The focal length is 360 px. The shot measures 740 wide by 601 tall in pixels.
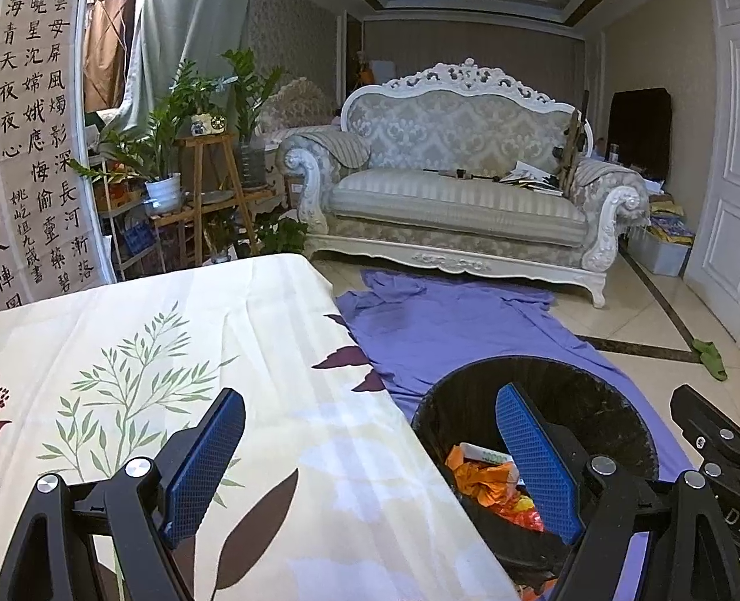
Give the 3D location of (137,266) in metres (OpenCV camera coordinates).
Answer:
(-1.088, -0.159, 1.433)

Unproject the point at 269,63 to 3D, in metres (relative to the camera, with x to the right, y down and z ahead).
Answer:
(-0.988, -2.328, 2.903)

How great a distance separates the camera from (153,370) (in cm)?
28.5

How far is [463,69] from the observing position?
197.8 centimetres

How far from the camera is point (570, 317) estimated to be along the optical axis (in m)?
1.513

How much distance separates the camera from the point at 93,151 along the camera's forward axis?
1.016 m

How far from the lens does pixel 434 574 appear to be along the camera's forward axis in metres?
0.149

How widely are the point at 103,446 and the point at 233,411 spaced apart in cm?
20.6

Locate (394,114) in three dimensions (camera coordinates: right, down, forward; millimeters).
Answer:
(156, -1182, 2079)

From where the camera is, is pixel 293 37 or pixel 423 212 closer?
pixel 423 212

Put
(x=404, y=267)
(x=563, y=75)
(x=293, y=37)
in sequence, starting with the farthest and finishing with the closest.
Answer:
(x=563, y=75) → (x=293, y=37) → (x=404, y=267)

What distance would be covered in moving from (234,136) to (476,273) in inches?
49.99

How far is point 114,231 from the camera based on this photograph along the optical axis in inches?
47.87

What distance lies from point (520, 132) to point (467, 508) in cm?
218.7

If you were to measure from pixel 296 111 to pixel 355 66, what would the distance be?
213.6 cm

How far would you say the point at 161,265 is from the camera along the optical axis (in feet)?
5.150

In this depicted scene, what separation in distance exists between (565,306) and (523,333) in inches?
15.54

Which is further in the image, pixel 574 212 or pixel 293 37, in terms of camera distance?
pixel 293 37

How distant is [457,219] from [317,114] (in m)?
2.792

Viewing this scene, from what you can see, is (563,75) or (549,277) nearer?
(549,277)

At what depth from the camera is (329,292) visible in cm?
42.0

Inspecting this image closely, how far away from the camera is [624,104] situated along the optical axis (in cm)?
274.7

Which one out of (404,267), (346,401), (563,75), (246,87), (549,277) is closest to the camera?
(346,401)
